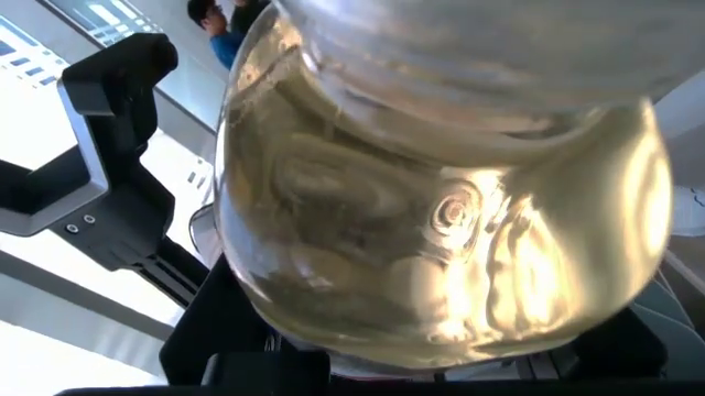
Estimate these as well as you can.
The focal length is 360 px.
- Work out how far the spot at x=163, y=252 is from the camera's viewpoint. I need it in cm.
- The spot at x=163, y=252 sits about 35.3 centimeters away.
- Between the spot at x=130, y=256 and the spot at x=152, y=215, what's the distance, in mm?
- It's about 54 millimeters.
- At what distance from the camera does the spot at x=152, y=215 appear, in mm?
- Somewhere near 332 millimeters.
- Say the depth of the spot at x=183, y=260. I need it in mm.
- Depth: 365 millimeters.
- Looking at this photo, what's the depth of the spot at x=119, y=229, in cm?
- Approximately 32.7 centimeters.
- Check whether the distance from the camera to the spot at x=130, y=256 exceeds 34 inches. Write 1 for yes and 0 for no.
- 0
